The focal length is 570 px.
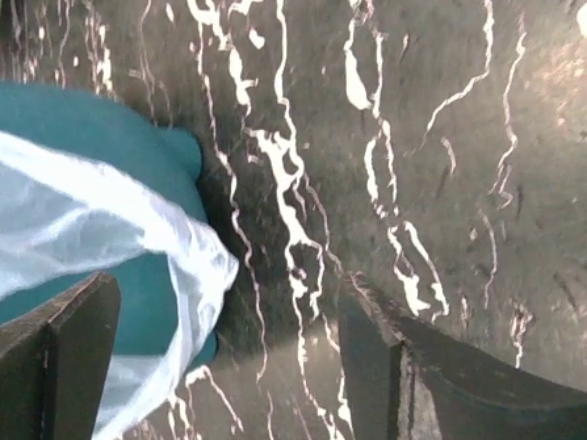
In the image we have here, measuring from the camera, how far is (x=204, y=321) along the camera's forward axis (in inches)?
9.65

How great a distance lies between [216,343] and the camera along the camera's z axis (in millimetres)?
348

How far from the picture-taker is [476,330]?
252mm

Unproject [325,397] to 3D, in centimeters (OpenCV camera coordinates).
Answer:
(1.6, 9.5, 30.6)

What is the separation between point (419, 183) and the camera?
25.7 centimetres

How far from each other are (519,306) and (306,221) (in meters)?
0.11

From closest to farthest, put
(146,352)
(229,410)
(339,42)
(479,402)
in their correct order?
1. (479,402)
2. (146,352)
3. (339,42)
4. (229,410)

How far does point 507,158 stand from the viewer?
23.3cm

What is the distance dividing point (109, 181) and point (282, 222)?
0.12 m

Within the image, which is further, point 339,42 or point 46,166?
point 339,42

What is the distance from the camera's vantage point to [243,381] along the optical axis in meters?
0.34

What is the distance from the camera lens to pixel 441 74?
0.24 meters

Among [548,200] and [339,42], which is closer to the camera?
[548,200]

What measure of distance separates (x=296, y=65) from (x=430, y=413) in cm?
23.2

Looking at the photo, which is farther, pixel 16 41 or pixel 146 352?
pixel 16 41

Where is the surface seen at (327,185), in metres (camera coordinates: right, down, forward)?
(0.016, -0.017, 0.286)

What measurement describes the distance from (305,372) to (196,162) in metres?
0.13

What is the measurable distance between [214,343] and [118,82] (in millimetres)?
181

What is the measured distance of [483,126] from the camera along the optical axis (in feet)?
0.78

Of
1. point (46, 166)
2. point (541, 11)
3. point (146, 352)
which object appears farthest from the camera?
point (146, 352)

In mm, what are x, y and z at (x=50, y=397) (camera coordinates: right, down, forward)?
(-44, 32, 99)

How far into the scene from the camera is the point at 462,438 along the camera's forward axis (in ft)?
0.22

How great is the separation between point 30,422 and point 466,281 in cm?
19.9
